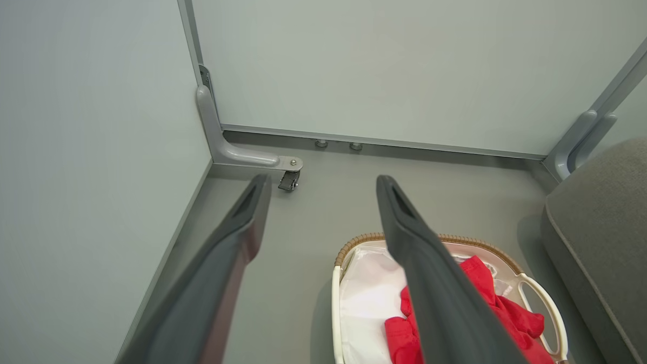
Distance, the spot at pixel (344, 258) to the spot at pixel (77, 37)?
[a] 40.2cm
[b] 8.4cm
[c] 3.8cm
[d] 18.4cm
[a] 40.2cm
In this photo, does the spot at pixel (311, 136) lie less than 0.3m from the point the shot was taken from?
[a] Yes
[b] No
[b] No
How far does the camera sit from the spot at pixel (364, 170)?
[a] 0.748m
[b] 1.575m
[a] 0.748m
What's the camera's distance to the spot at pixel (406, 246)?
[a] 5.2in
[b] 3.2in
[b] 3.2in
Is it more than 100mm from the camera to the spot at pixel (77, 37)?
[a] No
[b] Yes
[b] Yes
